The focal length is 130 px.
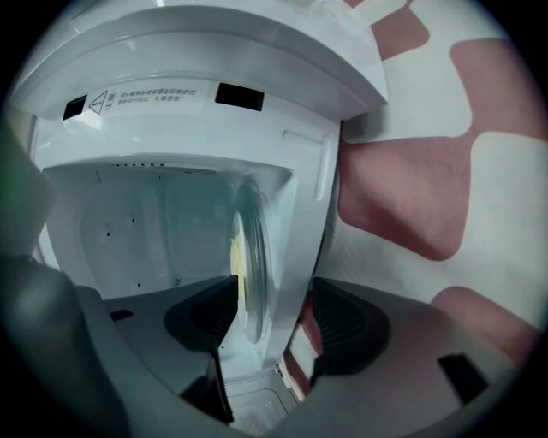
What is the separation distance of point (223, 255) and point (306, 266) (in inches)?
11.20

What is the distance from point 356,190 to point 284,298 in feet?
0.336

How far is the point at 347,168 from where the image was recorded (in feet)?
0.292

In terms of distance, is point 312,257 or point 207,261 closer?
point 312,257

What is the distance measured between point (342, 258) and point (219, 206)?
273 millimetres

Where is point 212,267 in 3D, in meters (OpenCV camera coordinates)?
(-0.173, 0.143, 0.325)

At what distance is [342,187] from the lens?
96 millimetres

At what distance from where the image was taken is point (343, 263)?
9.6 centimetres

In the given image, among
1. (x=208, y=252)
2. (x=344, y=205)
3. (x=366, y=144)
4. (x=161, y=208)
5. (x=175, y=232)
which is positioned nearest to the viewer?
(x=366, y=144)

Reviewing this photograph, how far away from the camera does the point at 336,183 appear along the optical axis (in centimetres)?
10.1

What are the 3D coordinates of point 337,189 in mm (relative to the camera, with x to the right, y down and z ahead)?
(53, -23, 102)

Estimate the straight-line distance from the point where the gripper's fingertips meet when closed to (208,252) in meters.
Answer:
0.269

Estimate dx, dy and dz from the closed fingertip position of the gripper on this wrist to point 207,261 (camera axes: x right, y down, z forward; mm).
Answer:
(-176, 70, 210)

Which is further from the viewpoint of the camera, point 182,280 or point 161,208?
point 182,280

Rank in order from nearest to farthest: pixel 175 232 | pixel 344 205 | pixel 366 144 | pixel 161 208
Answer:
1. pixel 366 144
2. pixel 344 205
3. pixel 161 208
4. pixel 175 232

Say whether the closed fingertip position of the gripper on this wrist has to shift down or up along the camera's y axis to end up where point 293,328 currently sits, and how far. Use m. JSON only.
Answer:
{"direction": "down", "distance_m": 0.069}

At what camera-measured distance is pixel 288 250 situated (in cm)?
10.1

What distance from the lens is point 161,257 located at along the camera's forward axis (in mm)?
232

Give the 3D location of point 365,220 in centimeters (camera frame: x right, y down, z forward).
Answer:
(6.3, 0.3, 8.0)

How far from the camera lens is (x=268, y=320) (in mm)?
103

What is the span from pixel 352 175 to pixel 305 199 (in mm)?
41

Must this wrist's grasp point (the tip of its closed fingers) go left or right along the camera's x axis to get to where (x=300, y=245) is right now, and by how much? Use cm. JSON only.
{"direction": "right", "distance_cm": 2.8}

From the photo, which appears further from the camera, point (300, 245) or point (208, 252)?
point (208, 252)

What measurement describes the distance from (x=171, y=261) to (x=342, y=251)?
0.368 m

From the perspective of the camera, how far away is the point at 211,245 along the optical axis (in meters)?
0.310

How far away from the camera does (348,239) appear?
0.094m
